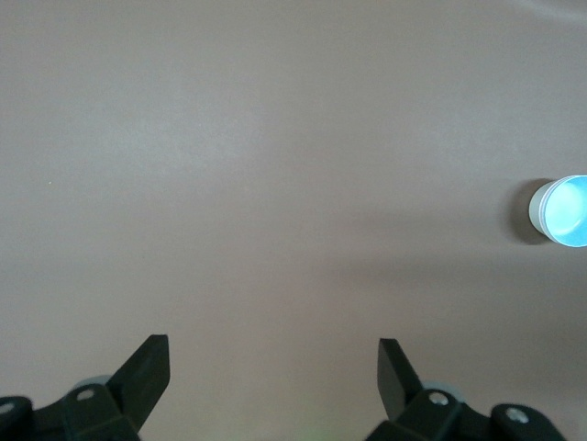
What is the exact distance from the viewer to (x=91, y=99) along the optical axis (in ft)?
1.989

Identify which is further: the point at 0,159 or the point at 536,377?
the point at 536,377

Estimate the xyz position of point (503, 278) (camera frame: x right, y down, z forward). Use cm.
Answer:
(38.4, 10.0, 65.2)

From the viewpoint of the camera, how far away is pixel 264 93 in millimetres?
607

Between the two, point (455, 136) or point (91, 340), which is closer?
point (455, 136)

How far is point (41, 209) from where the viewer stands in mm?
629

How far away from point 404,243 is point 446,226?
8.2cm

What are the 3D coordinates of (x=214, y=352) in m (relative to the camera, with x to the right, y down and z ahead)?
(-0.154, 0.240, 0.665)

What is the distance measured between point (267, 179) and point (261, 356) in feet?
1.077

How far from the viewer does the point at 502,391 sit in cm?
67.9

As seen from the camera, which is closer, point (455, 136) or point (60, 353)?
point (455, 136)

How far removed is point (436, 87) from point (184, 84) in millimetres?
431

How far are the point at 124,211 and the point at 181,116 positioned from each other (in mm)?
197

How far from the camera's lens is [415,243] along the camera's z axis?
2.108 ft

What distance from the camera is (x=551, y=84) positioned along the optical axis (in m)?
0.610

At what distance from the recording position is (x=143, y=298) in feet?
2.135

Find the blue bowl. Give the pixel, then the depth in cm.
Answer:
(565, 210), 61.6 cm

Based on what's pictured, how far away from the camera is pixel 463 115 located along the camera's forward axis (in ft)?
2.019
